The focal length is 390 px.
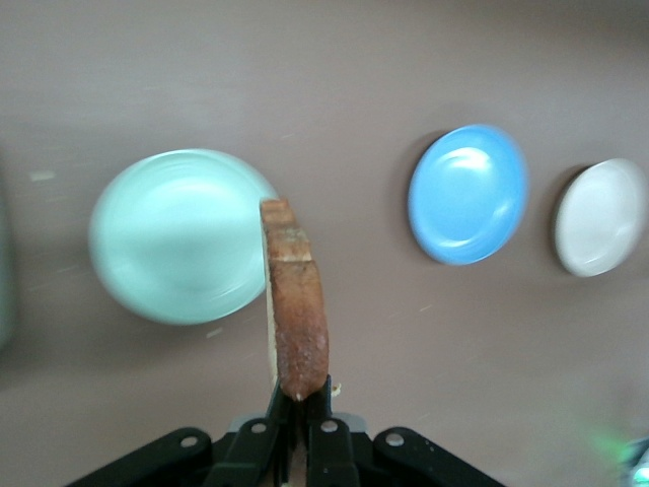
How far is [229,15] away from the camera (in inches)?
16.99

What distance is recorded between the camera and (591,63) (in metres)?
0.617

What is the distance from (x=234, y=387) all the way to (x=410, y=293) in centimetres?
28.3

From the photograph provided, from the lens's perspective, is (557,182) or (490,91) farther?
(557,182)

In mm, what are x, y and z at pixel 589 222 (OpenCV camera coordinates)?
(459, -44, 683)

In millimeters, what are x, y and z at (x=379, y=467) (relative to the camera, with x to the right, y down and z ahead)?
(14, 59, 106)

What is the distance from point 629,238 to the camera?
70.5 centimetres

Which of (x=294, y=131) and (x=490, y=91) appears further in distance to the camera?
(x=490, y=91)

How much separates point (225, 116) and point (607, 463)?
3.466ft

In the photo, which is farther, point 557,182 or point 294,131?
point 557,182

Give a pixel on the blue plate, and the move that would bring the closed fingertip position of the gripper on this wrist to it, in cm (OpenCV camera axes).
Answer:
[469, 193], offset (21.9, -14.3, 41.5)

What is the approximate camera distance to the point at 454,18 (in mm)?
522

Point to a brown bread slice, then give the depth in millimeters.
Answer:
(298,304), 137 millimeters

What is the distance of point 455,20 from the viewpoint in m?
0.523

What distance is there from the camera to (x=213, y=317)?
47.6 cm

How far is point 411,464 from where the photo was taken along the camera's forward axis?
9.8cm

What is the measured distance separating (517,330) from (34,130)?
74.2 centimetres

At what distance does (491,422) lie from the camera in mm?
711

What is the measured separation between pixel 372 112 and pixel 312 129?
3.35 inches
